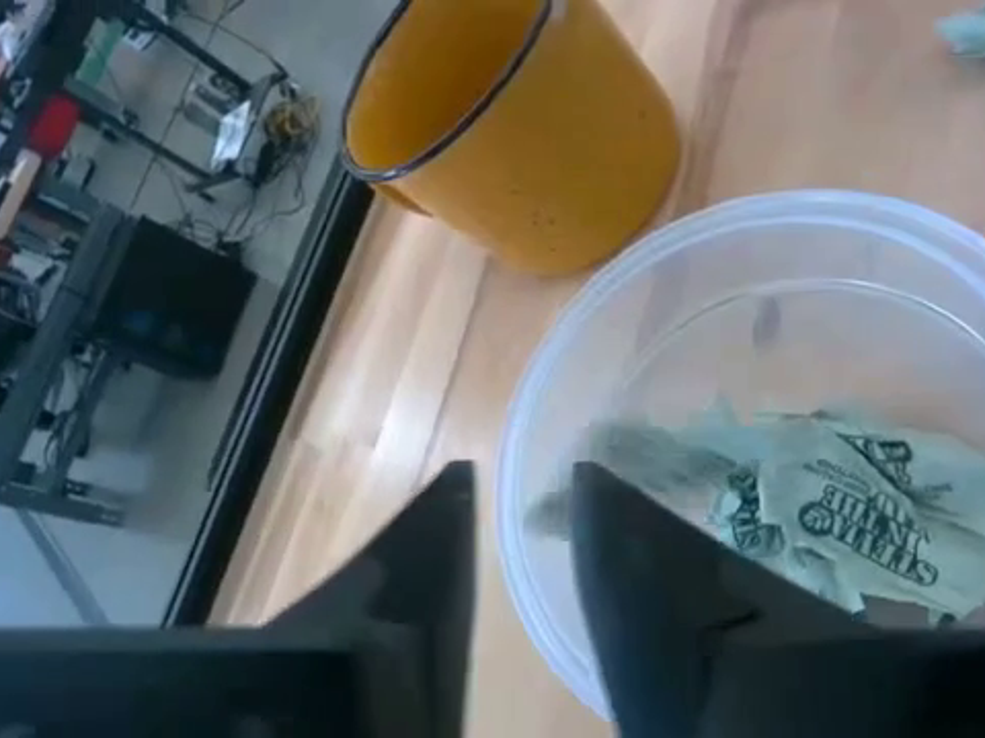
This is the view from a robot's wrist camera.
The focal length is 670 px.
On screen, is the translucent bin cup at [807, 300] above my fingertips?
Yes

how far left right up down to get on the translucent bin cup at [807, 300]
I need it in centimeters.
Right 6.3 cm, then up 2.2 cm

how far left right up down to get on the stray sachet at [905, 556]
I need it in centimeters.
Right 9.6 cm, then down 3.9 cm

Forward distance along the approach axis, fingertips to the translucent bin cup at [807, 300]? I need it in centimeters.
4.2 cm

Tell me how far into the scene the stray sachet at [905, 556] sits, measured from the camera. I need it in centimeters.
15.8 cm

